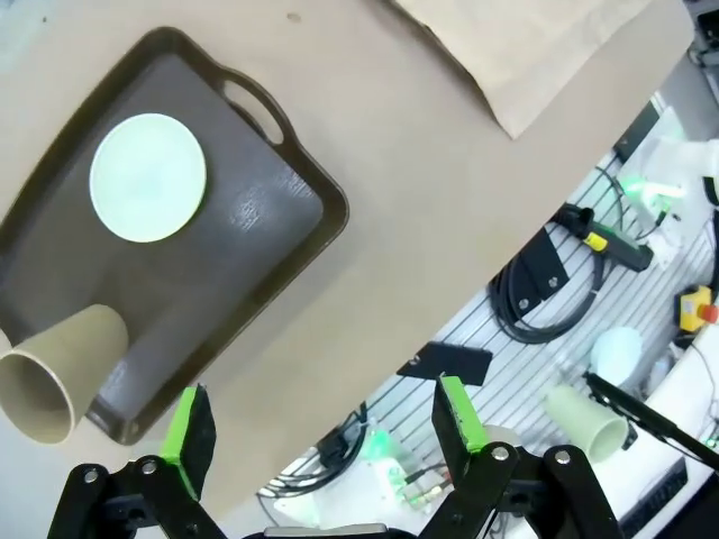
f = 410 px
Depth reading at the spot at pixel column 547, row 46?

381 mm

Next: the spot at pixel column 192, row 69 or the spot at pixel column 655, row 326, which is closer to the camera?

the spot at pixel column 192, row 69

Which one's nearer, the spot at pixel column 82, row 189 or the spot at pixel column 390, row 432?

the spot at pixel column 82, row 189

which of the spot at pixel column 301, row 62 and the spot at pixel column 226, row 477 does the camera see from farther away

the spot at pixel column 226, row 477

